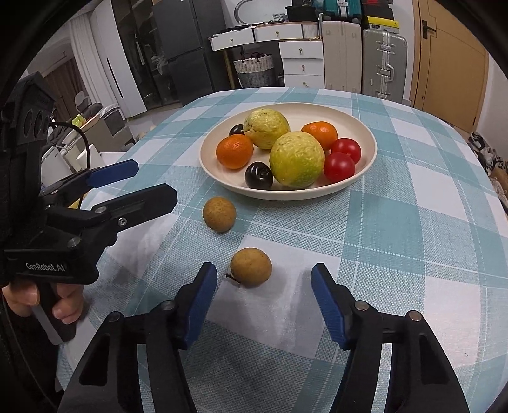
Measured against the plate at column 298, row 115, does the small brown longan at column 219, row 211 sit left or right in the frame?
left
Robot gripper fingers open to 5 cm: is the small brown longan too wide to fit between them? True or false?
false
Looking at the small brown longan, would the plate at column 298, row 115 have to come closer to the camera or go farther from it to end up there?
closer
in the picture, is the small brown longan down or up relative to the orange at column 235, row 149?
down
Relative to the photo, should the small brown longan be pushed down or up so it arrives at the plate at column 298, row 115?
up
